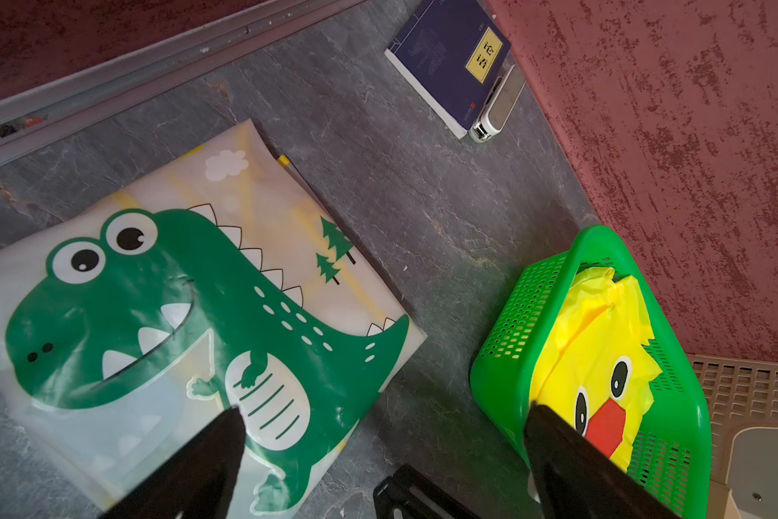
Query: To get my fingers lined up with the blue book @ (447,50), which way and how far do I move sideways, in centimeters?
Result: 8.0 cm to the right.
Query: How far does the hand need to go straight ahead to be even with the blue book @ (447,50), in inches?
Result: 15.0 in.
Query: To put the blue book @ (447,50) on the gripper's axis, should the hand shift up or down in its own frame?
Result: Up.
